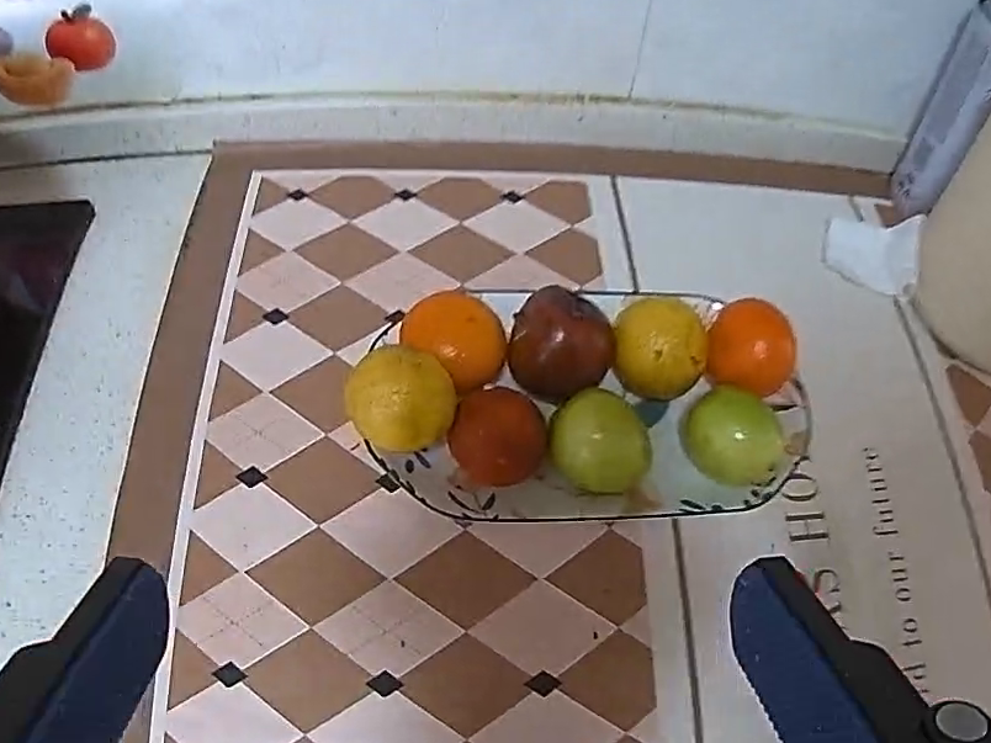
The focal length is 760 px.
Q1. How broad is the yellow fruit at (x=395, y=388), in cm? Just the number.
A1. 5.8

Q2. Quick check: how far is the plate at (x=676, y=489) from the yellow fruit at (x=395, y=388), in cm? Just the number.
A2. 17.8

Q3. What's the distance to the yellow fruit at (x=395, y=388) from the camera position, in cm? Just the number.
A3. 38.1

Q4. Find the distance between the plate and the camera. Give it in cm. Just the number.
A4. 42.4

